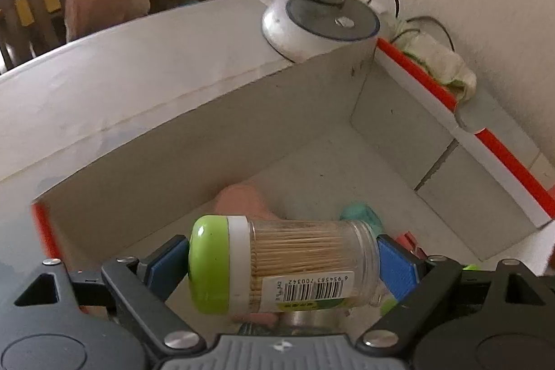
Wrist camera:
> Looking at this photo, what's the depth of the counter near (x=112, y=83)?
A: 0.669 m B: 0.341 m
B: 0.341 m
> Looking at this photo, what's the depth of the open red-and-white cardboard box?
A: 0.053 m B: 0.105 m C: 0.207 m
C: 0.207 m
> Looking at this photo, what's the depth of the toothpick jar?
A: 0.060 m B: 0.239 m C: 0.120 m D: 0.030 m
C: 0.120 m
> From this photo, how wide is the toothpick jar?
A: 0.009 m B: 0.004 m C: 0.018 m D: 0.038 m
D: 0.038 m
